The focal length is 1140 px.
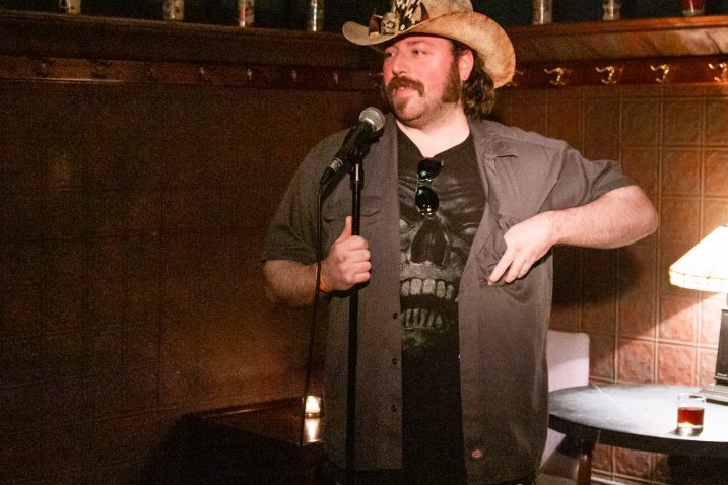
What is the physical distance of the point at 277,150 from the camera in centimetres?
469

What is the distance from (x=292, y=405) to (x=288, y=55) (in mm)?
1413

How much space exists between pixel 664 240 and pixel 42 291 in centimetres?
231

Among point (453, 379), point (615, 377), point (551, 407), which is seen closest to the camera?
point (453, 379)

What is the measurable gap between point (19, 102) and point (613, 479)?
106 inches

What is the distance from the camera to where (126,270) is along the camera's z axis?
4.29 m

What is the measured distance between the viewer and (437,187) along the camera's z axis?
2.49 m

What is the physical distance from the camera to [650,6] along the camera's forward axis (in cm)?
434

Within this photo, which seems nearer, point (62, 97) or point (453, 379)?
point (453, 379)

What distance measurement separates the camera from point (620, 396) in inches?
157

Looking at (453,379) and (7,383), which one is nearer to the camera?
(453,379)

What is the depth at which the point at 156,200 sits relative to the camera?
4.36 meters

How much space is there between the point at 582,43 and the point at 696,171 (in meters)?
0.66

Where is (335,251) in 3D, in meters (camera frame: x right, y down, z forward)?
(-0.06, 0.02, 2.27)

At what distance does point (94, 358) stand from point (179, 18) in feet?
4.30

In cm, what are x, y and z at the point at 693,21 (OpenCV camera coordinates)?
(117, -79, 403)

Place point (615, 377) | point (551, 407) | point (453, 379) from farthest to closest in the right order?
point (615, 377) > point (551, 407) > point (453, 379)

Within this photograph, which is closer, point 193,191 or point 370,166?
point 370,166

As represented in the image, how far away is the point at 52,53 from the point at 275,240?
178 cm

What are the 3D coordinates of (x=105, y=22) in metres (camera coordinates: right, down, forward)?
(-0.91, -0.78, 4.08)

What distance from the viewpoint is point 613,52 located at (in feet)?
14.2

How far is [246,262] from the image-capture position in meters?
4.63

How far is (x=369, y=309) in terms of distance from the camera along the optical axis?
2.40 metres
